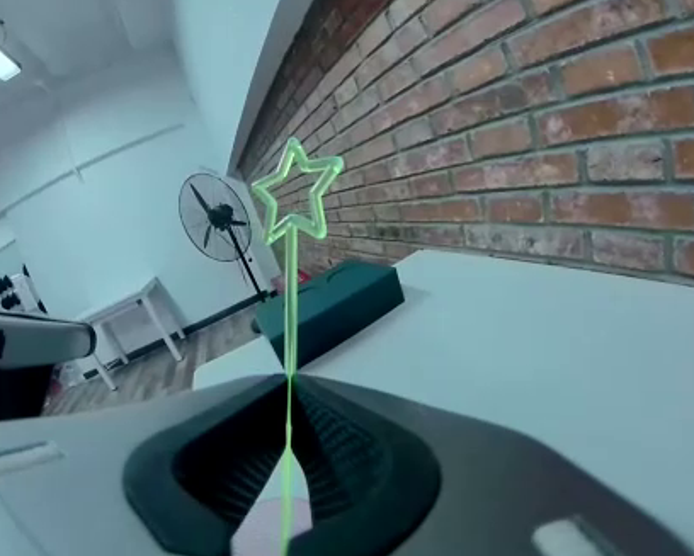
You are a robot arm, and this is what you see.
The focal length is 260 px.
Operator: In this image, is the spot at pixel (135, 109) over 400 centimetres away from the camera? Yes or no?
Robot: no
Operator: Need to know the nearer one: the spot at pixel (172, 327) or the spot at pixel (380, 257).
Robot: the spot at pixel (380, 257)
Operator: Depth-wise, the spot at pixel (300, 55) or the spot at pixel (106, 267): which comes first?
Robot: the spot at pixel (300, 55)
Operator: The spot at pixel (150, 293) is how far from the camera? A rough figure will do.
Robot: around 215 centimetres
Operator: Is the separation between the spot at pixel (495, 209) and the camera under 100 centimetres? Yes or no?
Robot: yes
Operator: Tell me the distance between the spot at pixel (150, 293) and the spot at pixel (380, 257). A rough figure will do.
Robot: around 249 centimetres
